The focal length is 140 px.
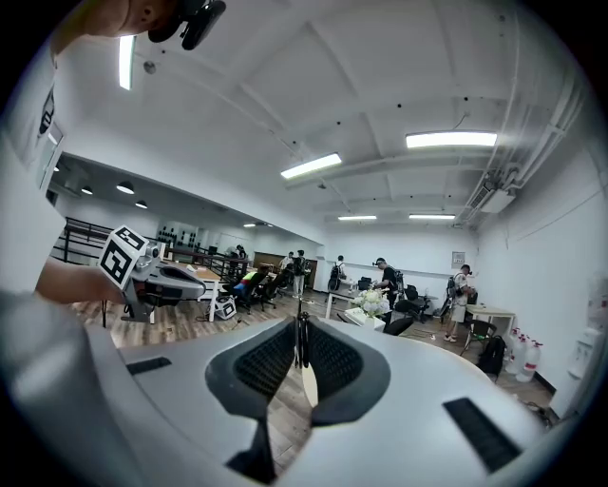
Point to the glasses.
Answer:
[299, 329]

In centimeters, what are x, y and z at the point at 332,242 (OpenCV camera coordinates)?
(111.9, -15.2, 561.8)

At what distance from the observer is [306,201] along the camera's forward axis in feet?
15.63

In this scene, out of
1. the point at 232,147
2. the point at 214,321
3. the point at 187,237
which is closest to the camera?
the point at 214,321

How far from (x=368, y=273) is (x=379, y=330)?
3665 millimetres

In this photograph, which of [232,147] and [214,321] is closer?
[214,321]

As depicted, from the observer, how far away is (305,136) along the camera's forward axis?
2.33 m

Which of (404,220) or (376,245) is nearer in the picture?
(404,220)

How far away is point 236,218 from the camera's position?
4798 mm

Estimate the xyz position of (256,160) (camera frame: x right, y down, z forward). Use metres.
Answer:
(-1.133, -2.031, 3.012)

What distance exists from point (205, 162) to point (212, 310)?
2.67 meters

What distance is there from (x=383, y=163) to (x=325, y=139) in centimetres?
124.3

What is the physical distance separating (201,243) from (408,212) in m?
6.92

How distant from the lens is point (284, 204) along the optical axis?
4046mm

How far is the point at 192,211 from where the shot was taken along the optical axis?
413.6cm

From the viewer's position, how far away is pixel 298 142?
8.216 ft

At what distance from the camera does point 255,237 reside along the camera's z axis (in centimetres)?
540.4

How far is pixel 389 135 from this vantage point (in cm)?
184.9
